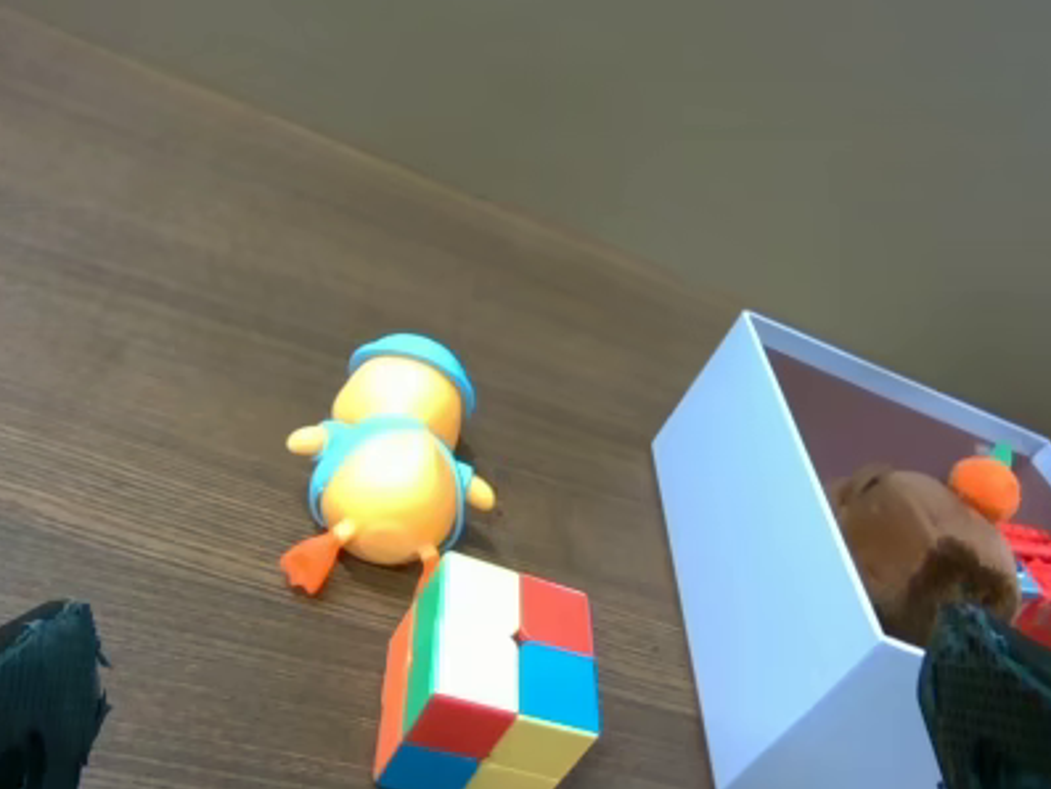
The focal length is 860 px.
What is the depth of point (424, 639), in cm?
24.4
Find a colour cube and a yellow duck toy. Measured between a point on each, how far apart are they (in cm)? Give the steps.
Colour cube: pixel (488, 721), depth ≈ 22.8 cm
Yellow duck toy: pixel (393, 488), depth ≈ 29.2 cm
Gap across the image ≈ 6.2 cm
Depth gap = 29.2 - 22.8 = 6.4 cm
Distance = √(gap across the image² + depth gap²) = √(6.2² + 6.4²) = 8.9 cm
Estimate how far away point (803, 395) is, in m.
0.428
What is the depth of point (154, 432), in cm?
31.7
